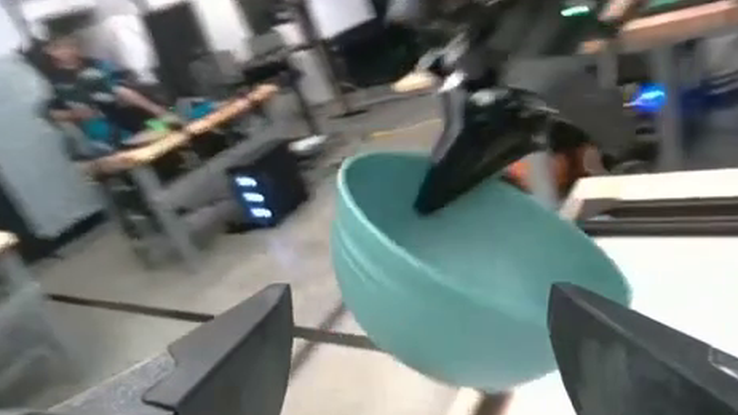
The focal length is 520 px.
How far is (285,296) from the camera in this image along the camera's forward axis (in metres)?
0.10

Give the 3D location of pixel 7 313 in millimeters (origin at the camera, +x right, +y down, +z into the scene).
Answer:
(-1586, 466, 2249)

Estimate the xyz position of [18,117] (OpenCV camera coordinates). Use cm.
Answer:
(-218.7, -56.2, 322.6)

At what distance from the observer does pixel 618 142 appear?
27.4 centimetres

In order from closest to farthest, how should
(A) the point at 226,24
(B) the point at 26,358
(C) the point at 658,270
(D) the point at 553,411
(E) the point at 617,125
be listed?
(E) the point at 617,125, (D) the point at 553,411, (C) the point at 658,270, (B) the point at 26,358, (A) the point at 226,24

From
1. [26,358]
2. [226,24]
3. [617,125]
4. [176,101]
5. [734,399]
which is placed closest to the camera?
[734,399]

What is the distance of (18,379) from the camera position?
7.741 feet

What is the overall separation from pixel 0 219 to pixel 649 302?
3.52 m

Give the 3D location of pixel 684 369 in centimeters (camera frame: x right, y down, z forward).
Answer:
(4.1, 2.1, 6.7)

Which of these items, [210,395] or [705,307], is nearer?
[210,395]

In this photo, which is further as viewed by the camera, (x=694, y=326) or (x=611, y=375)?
(x=694, y=326)

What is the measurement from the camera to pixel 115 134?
3086mm

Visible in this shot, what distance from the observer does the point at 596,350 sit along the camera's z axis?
3.36 inches

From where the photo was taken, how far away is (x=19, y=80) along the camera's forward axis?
3.24 meters

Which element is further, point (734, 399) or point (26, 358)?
point (26, 358)

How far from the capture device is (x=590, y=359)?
88 mm

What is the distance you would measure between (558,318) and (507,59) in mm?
205

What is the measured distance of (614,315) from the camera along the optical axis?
8.7 cm

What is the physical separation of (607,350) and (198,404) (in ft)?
0.20

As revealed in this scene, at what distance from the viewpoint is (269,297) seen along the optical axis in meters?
0.10

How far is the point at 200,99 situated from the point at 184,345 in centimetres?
337.1

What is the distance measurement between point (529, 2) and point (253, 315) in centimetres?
24.0

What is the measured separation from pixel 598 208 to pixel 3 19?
379.8 centimetres
